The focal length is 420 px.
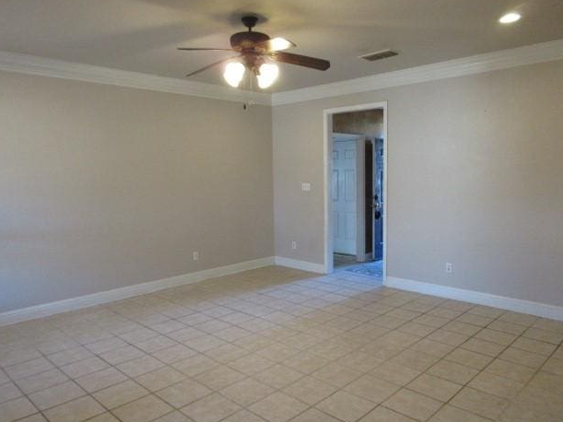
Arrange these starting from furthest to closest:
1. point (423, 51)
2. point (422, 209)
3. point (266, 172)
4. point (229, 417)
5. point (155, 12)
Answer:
point (266, 172) → point (422, 209) → point (423, 51) → point (155, 12) → point (229, 417)

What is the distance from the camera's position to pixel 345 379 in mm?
2994

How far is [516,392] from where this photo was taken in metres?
2.76

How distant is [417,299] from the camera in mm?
4743

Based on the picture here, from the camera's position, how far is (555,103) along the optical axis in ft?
12.8

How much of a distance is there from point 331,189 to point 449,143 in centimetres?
182

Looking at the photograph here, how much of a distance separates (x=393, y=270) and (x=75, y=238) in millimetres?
3709

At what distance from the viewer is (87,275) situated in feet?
15.3

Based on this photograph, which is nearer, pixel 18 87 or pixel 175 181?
pixel 18 87

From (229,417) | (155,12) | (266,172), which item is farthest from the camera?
(266,172)

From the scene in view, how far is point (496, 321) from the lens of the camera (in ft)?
13.3

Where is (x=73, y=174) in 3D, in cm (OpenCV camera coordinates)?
(-221, -39, 450)

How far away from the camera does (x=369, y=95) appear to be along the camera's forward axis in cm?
529

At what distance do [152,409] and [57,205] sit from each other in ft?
8.75

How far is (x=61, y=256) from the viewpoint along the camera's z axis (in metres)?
4.46

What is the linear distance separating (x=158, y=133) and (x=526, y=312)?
14.9 ft

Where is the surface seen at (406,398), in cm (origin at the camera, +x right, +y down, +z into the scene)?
(81, 122, 272)

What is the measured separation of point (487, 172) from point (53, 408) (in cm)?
430

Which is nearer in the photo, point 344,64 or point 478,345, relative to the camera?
point 478,345

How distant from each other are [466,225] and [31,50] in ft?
15.3

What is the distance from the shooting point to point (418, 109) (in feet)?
15.9

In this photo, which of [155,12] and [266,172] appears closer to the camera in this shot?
[155,12]

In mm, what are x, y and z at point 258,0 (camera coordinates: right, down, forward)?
(-154, -1414, 2832)
